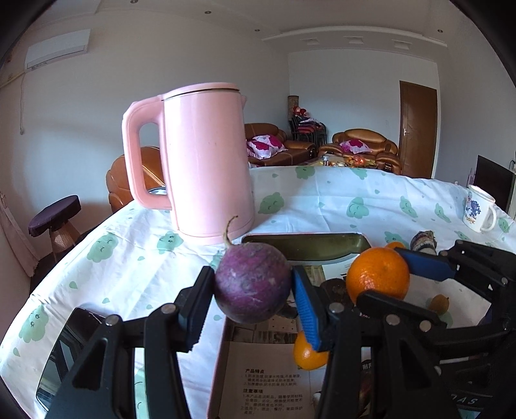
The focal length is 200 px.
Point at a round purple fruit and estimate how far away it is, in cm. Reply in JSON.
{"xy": [253, 284], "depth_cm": 9.4}
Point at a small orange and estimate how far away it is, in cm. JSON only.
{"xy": [308, 355], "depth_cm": 11.4}
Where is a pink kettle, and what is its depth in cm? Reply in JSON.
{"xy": [206, 161], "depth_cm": 24.4}
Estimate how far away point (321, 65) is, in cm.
322.1
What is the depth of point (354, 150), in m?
2.939
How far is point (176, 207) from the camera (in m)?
0.277
